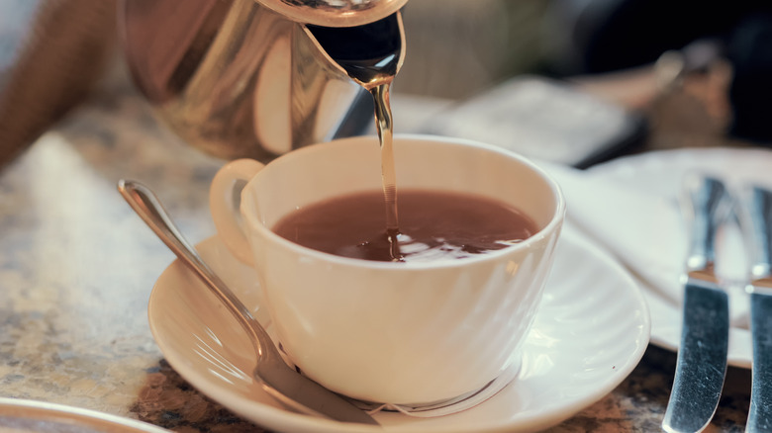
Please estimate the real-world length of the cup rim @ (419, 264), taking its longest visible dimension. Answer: 8.8 cm.
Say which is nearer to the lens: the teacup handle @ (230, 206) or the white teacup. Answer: The white teacup.
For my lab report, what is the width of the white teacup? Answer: 9.1 cm.
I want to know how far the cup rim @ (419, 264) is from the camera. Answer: 28.5 cm.
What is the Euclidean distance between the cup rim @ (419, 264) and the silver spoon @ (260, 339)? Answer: 6.7 cm.
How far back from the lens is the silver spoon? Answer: 32.7 cm.
